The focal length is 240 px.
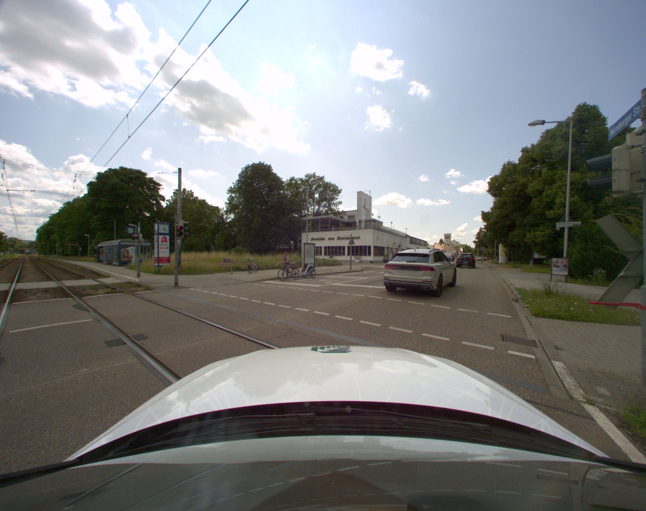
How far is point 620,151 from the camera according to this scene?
308 centimetres

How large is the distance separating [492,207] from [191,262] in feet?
111

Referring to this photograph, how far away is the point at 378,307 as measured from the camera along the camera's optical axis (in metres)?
6.83

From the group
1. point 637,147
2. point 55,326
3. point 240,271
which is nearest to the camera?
point 637,147

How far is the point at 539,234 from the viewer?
23.1 metres

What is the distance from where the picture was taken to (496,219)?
2755cm

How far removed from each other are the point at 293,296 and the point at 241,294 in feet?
6.88

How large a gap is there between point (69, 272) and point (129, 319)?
2563cm

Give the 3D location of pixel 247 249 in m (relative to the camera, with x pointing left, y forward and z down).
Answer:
(16.33, 49.30, -0.85)

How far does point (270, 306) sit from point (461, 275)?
14.4 meters

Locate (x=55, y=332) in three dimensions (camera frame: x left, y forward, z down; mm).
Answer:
(5287, 4705, 1499)

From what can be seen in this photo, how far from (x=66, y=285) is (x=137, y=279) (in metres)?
3.13

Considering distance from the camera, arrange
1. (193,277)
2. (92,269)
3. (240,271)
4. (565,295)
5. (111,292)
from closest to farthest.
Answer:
(565,295) → (111,292) → (193,277) → (240,271) → (92,269)

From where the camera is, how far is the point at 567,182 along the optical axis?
2174 centimetres

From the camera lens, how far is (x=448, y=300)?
7.91 meters

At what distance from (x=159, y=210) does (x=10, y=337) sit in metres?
60.0

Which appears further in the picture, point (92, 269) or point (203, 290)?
point (92, 269)

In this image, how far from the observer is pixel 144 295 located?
364 inches

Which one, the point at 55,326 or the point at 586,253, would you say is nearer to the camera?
the point at 55,326

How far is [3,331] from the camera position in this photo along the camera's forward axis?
4.74 m

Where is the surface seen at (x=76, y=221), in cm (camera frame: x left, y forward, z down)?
(5477, 5283, -706)

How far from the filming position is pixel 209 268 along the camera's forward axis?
18000 mm

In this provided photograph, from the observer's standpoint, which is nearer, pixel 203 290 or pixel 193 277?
pixel 203 290
